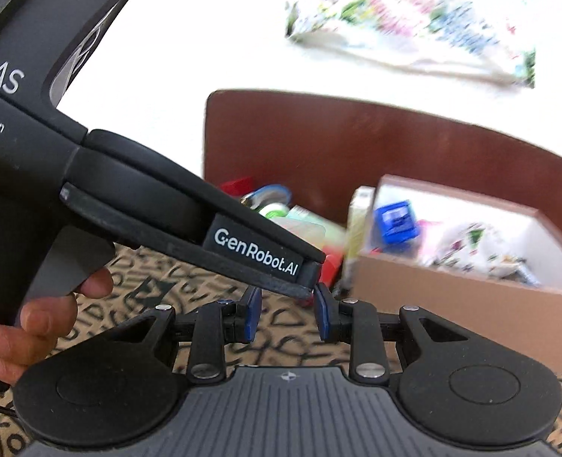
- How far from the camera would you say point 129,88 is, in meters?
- About 0.586m from the camera.
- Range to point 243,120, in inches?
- I'd say 19.7in.
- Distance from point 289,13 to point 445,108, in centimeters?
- It comes to 30.5cm.
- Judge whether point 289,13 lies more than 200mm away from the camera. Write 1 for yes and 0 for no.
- 1
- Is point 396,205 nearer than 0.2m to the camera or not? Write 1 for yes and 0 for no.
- 0
